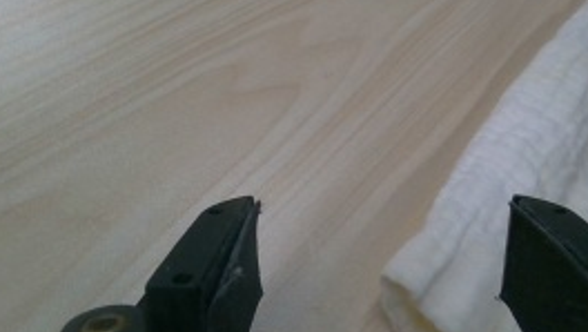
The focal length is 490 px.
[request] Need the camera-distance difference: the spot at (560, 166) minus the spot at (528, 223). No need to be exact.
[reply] 83mm.
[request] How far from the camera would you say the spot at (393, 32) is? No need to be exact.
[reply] 211mm.
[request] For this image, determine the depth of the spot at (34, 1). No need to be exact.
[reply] 186mm.
